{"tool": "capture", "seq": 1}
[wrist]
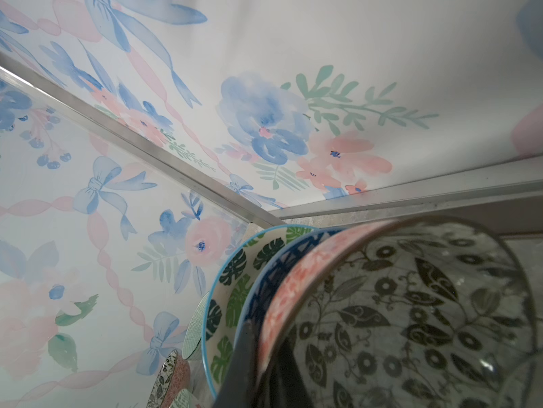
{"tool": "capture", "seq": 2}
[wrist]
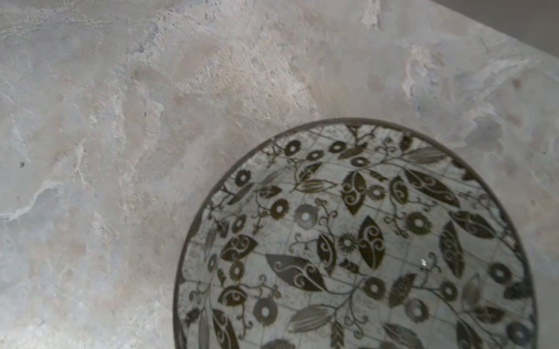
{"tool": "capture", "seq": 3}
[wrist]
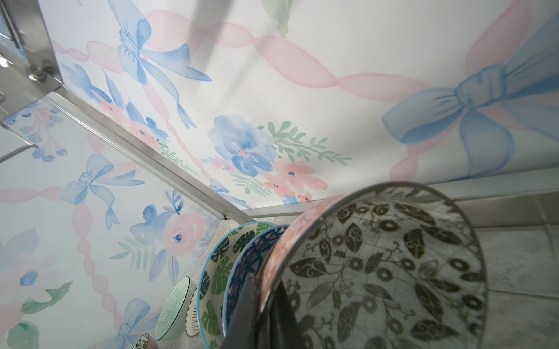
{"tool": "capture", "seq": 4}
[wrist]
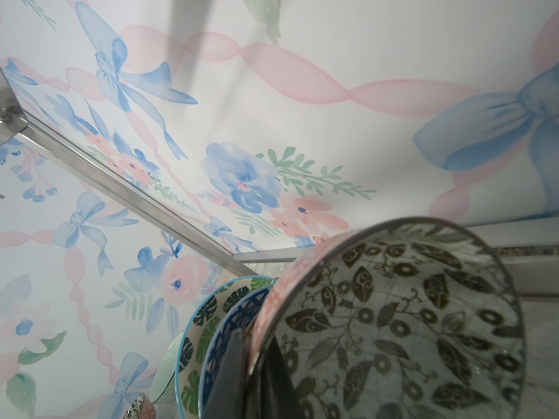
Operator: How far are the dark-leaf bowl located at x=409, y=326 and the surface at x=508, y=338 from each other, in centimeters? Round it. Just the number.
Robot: 3
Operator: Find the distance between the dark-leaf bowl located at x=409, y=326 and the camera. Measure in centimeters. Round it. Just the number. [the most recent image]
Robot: 12
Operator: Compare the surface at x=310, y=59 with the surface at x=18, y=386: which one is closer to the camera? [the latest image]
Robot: surface at x=310, y=59
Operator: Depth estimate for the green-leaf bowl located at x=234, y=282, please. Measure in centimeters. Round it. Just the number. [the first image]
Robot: 15
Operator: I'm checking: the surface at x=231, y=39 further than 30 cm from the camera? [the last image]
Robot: No
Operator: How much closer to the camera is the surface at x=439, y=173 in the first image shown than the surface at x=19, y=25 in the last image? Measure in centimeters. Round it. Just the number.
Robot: 5
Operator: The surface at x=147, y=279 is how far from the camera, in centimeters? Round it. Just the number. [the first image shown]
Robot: 59
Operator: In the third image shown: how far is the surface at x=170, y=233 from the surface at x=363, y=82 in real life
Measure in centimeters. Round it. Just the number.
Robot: 67
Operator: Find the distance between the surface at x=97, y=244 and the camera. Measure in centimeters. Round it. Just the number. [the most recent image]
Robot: 57
